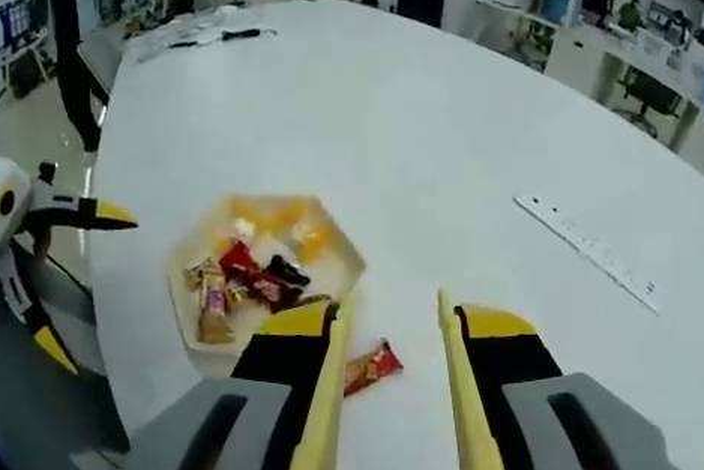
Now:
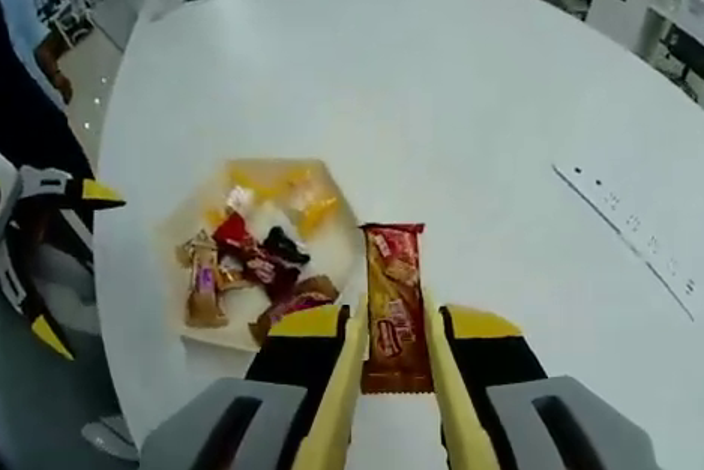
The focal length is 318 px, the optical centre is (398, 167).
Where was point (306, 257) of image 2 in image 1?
[307, 279]
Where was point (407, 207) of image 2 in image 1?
[389, 236]
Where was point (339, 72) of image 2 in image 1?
[323, 124]
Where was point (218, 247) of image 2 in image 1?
[224, 271]
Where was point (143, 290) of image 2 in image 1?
[147, 312]
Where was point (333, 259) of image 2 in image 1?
[331, 280]
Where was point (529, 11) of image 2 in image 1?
[490, 65]
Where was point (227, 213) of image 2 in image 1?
[232, 242]
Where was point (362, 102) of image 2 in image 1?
[345, 150]
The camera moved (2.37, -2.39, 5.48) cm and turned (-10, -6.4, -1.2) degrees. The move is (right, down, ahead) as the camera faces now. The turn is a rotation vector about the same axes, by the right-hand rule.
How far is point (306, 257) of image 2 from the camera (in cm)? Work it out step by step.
Same point in image 1: (307, 279)
Lens distortion: too large to triangulate
Estimated depth: about 27.2 cm
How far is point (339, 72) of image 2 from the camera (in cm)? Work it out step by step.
Same point in image 1: (323, 124)
Lens distortion: small
Corrected for the turn = (323, 124) rotated by (10, 6.4, 1.2) degrees = (359, 66)
Shift in x = 359 - 339 = 20 px
Pixels from centre = 359 - 398 = -39 px
Depth = (focal length * move right - pixels from centre * move ahead) / shift = (318 * 2.37 - (-39) * 5.48) / 20 = (753.66 - (-213.72)) / 20 = 967.38 / 20 = 48.4 cm
